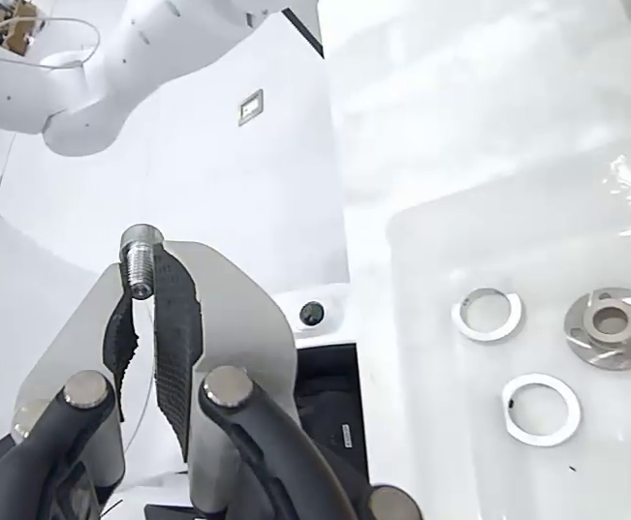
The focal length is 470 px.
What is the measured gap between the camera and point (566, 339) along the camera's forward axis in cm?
38.4

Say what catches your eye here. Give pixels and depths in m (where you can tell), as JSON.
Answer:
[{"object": "small threaded metal bolt", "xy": [137, 260], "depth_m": 0.118}, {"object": "rings", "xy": [488, 315]}]

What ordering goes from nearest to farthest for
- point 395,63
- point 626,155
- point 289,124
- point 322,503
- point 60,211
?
point 322,503, point 626,155, point 395,63, point 289,124, point 60,211

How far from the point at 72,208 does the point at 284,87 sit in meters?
1.626

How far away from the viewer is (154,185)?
2.327 metres

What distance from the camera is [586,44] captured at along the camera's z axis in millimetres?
459

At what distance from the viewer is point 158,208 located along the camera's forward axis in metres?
2.217

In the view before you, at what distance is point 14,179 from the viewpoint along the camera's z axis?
332.1 centimetres

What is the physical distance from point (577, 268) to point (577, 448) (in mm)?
129

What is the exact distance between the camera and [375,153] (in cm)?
55.2

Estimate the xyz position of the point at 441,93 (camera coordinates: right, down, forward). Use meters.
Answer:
(0.123, -0.172, 0.530)

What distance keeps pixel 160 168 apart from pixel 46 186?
4.232 feet

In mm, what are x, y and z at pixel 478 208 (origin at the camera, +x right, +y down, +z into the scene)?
(136, -44, 458)

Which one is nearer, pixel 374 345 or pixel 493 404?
pixel 493 404

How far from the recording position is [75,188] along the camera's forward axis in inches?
108.80

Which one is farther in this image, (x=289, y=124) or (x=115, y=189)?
(x=115, y=189)

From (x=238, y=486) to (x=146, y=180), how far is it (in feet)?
8.304

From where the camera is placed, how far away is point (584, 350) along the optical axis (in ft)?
1.198
